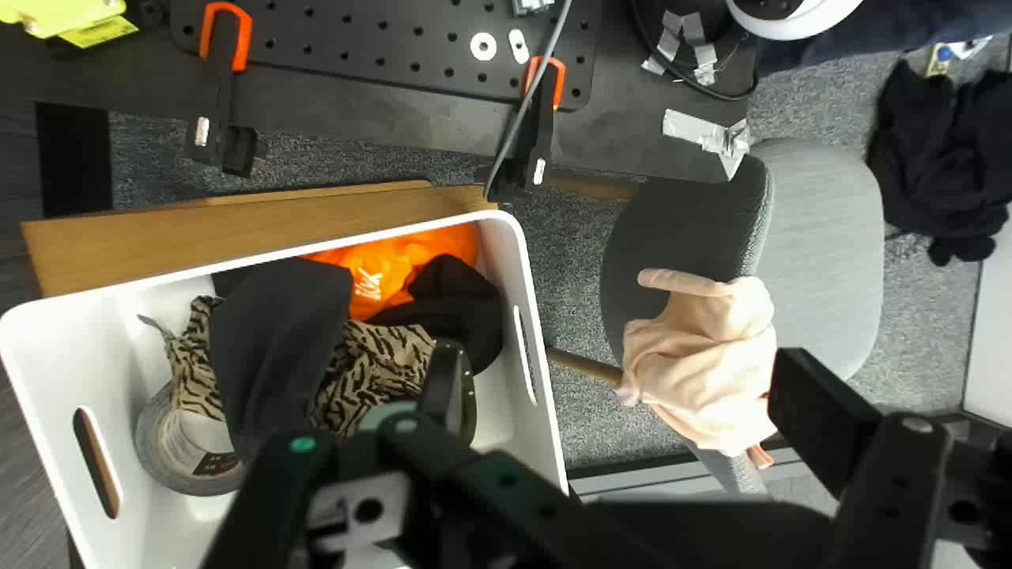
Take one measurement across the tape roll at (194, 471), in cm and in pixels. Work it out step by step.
True size ≈ 10.5 cm
Edges: (142, 411), (221, 493)
Size in the image = sqrt((221 - 142)^2 + (493 - 411)^2) = 114 px
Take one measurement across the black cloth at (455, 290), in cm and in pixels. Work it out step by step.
True size ≈ 7.5 cm
Edges: (434, 336), (467, 265)
Size in the image = sqrt((467 - 434)^2 + (336 - 265)^2) = 78 px
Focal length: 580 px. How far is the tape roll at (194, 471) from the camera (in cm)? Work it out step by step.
Distance = focal length * true size / size in the image = 580 * 10.5 / 114 = 53.4 cm
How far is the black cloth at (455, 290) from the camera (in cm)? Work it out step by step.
Distance = focal length * true size / size in the image = 580 * 7.5 / 78 = 55.8 cm
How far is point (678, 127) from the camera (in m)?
0.494
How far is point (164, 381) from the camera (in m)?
0.566
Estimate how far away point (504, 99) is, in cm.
45.0
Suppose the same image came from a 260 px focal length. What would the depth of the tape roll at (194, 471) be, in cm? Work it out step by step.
Distance = focal length * true size / size in the image = 260 * 10.5 / 114 = 23.9 cm
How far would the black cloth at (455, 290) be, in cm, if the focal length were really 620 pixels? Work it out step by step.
Distance = focal length * true size / size in the image = 620 * 7.5 / 78 = 59.6 cm
